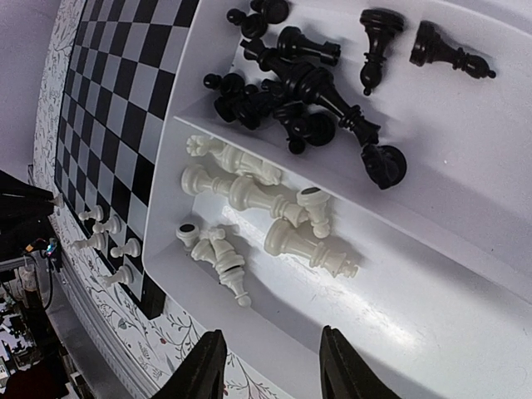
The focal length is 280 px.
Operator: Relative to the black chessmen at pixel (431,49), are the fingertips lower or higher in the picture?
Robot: The fingertips are lower in the picture.
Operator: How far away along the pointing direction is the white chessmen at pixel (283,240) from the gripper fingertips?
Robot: Projected onto the approach axis, the distance from the fingertips to the white chessmen at pixel (283,240) comes to 2 inches.
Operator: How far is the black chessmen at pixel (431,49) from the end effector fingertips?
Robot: The distance from the fingertips to the black chessmen at pixel (431,49) is 5 inches.
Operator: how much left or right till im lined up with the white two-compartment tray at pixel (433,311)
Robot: The horizontal offset in the image from the tool tip to the white two-compartment tray is 3 inches to the right.
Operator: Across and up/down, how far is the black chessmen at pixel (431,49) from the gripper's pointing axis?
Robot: The sideways and vertical offset from the gripper's axis to the black chessmen at pixel (431,49) is 2 inches to the right and 4 inches up.
